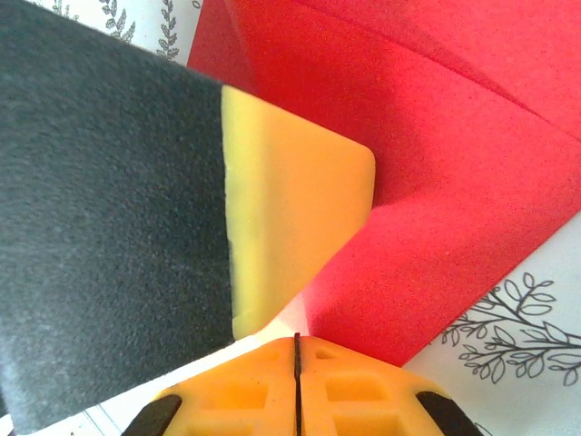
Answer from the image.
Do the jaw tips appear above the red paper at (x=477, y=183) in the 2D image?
no
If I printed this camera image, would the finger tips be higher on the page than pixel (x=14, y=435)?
yes
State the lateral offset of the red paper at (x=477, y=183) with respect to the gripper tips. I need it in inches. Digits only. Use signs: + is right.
1.3
